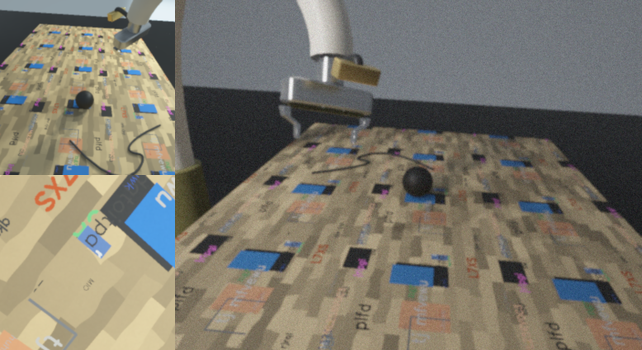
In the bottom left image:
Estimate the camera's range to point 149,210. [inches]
11.3

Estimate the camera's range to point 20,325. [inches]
10.6

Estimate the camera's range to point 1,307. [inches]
10.3

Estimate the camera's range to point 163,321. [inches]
12.2

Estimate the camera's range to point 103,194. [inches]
10.7

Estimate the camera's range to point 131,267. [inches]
11.5

